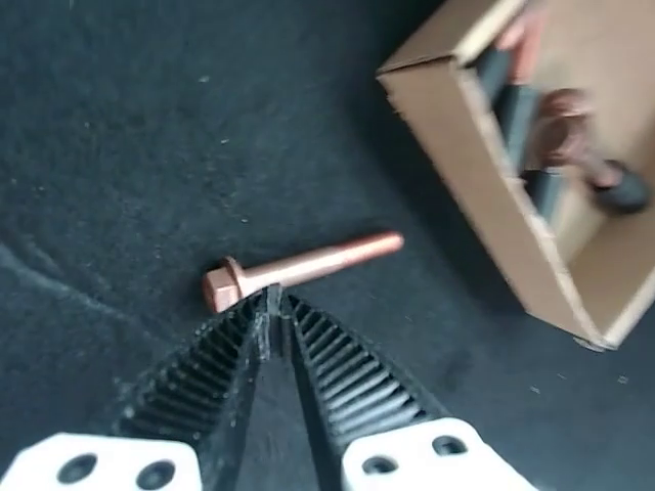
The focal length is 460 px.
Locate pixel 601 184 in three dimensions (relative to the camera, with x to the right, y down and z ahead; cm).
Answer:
(13.9, -3.0, 23.8)

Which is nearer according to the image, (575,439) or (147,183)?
(147,183)

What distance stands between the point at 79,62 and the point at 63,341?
8.5cm

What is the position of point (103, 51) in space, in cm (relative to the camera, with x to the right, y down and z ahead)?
(-7.0, -6.0, 14.5)

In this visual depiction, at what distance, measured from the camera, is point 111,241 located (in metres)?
0.147

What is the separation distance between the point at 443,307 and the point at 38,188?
6.20 inches

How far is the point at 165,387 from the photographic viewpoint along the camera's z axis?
0.301ft

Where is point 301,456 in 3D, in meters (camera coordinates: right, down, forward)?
(-0.011, 0.083, 0.179)

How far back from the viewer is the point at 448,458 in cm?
7.8

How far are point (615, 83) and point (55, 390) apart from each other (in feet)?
0.942

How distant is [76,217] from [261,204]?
59 mm

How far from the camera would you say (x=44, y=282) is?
0.141 meters

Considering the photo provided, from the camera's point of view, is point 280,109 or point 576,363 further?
point 576,363

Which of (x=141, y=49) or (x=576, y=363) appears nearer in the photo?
(x=141, y=49)

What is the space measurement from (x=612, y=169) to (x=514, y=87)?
7.7cm

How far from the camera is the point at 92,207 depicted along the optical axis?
14.5 centimetres

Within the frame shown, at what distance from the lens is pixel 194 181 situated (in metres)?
0.156

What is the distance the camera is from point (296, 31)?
0.560 ft

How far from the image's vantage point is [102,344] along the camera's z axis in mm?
147

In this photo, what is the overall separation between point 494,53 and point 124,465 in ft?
0.646

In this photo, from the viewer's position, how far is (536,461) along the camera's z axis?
0.236 metres
